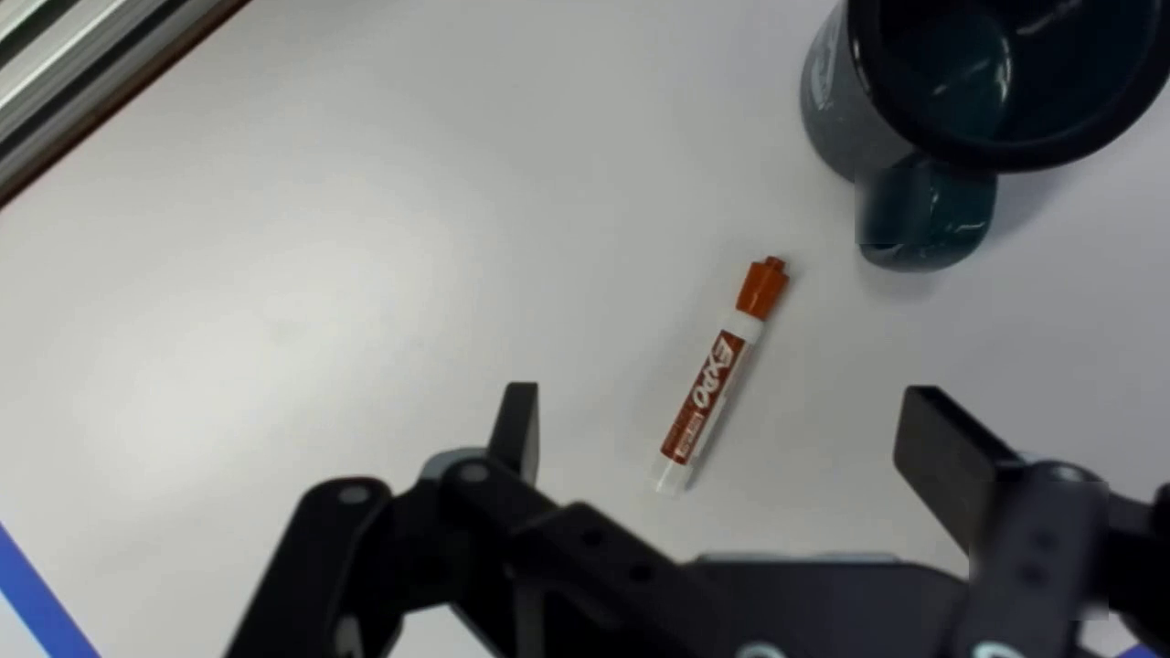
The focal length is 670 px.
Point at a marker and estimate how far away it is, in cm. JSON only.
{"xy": [713, 380], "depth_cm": 31.7}
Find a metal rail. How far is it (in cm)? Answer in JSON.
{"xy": [72, 82], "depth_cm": 32.0}
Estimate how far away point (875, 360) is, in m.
0.318
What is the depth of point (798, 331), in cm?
32.0
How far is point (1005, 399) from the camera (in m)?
0.315
